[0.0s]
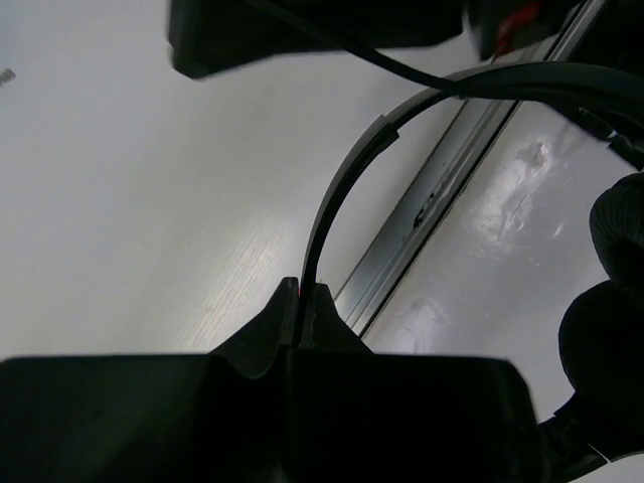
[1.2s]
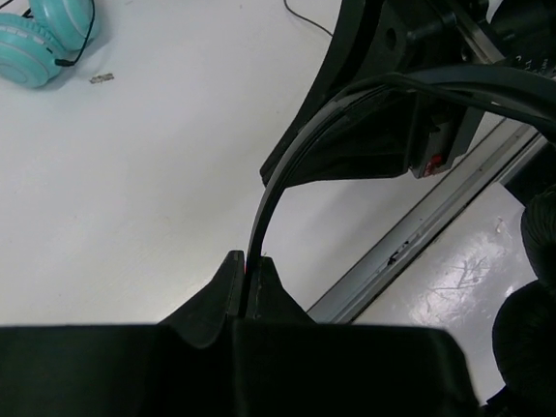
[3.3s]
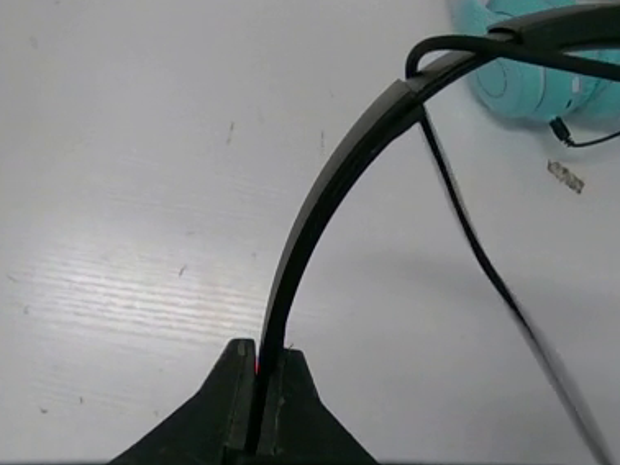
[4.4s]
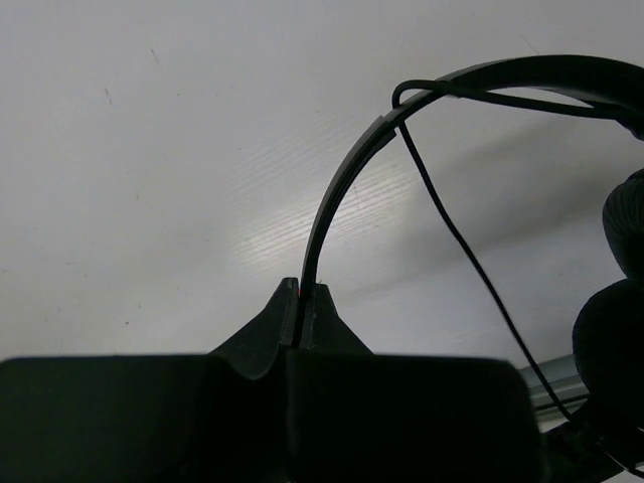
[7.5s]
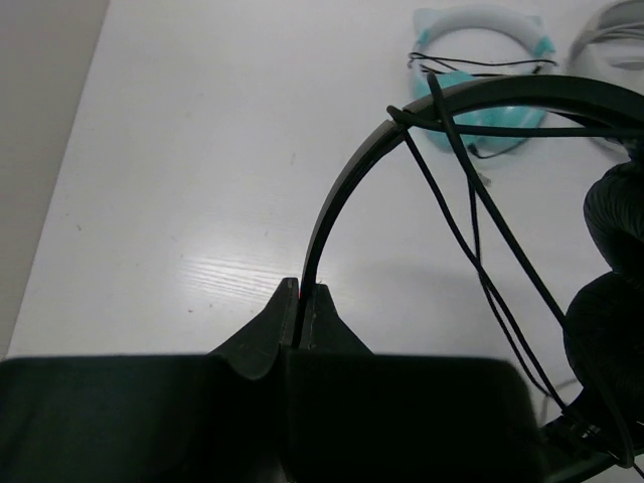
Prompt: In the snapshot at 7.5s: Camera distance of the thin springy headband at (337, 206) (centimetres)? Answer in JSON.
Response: {"estimate_cm": 12.1}

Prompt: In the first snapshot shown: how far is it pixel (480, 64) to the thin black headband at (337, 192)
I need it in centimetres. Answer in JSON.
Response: {"estimate_cm": 32.6}

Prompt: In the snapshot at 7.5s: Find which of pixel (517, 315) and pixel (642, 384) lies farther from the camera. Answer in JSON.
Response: {"estimate": "pixel (517, 315)"}

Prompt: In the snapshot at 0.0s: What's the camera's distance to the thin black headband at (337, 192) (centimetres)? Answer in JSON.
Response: {"estimate_cm": 11.6}

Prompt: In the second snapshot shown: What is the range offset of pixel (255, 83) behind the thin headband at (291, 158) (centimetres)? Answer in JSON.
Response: {"estimate_cm": 36.2}

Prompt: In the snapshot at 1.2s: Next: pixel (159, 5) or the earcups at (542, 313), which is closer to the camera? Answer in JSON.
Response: {"estimate": "earcups at (542, 313)"}

